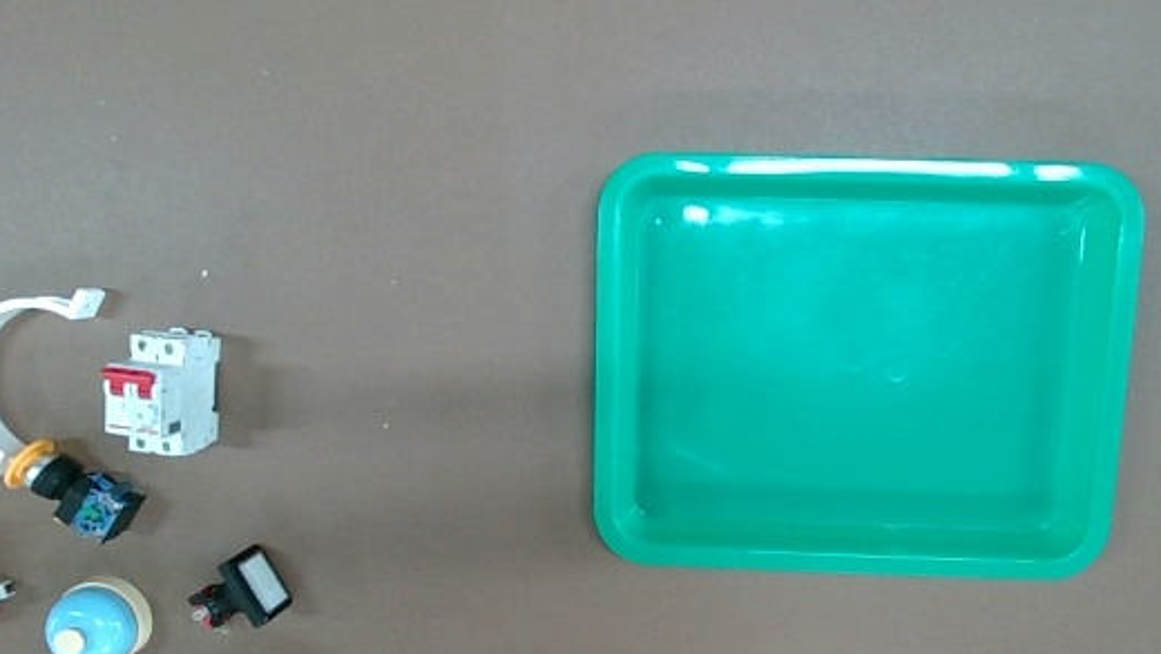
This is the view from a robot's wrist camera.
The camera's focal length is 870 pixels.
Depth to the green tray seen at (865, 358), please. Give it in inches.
22.3
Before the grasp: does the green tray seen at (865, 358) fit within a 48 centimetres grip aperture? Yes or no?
yes
